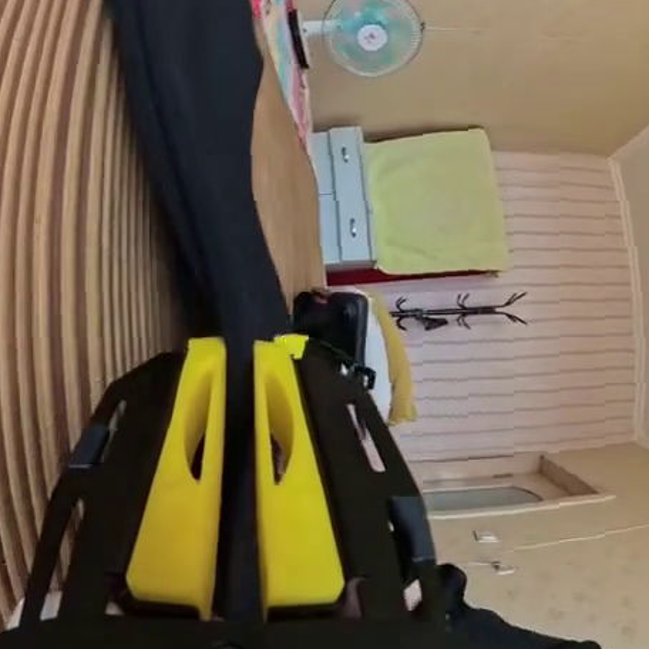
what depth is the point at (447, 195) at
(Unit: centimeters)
About 248.6 cm.
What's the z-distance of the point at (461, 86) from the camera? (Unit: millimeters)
About 2044 mm.
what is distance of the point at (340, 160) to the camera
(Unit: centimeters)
About 242.4 cm.
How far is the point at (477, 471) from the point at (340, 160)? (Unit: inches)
About 89.9 in.
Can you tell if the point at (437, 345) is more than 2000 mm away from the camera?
Yes.
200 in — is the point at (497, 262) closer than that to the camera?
Yes.
